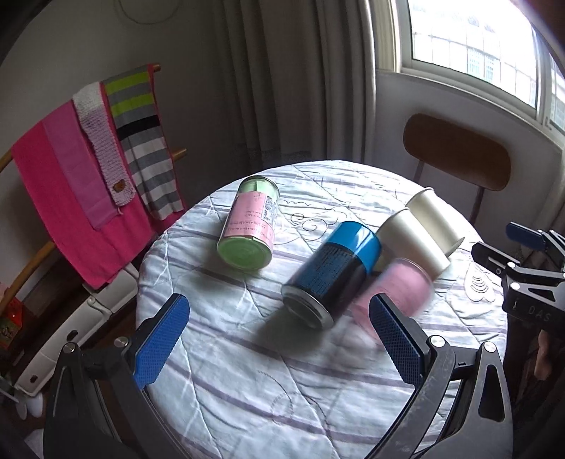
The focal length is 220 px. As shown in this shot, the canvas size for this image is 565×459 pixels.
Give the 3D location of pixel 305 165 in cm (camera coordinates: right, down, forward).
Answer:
(6.0, -15.0, 46.1)

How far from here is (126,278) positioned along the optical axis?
34.57 inches

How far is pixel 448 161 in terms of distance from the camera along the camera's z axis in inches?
21.70

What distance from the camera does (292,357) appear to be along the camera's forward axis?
187 mm

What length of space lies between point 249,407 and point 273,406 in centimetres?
2.2

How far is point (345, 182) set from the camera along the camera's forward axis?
38.8 centimetres

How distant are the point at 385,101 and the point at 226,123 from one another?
3.297 ft

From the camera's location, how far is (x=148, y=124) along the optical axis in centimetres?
70.6

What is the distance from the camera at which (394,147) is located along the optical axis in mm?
746

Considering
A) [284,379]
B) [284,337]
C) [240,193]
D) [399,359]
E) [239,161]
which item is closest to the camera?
[399,359]

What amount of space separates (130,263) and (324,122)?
1.113 metres

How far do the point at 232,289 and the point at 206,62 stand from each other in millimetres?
1383

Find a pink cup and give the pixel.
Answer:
(392,295)

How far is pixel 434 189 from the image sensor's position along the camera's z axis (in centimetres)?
69.5

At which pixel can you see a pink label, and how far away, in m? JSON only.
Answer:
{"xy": [251, 224], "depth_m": 0.247}

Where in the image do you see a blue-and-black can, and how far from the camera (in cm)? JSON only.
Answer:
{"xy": [334, 274], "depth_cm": 18.9}

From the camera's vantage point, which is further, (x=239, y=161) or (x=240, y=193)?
(x=239, y=161)

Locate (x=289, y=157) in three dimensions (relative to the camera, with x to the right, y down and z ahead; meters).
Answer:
(0.056, -0.392, 1.080)

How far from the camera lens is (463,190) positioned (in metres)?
0.601
